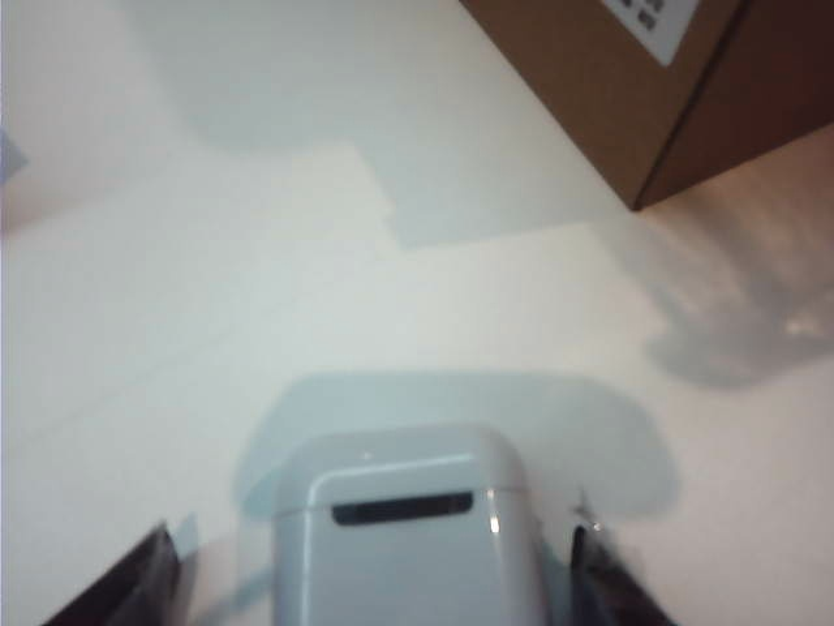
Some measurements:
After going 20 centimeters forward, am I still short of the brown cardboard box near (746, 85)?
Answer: No.
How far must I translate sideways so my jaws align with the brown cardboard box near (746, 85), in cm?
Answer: Right: 7.4 centimeters.
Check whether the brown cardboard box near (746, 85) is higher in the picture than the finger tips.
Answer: Yes.
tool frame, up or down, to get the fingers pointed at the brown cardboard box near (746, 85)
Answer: Up.
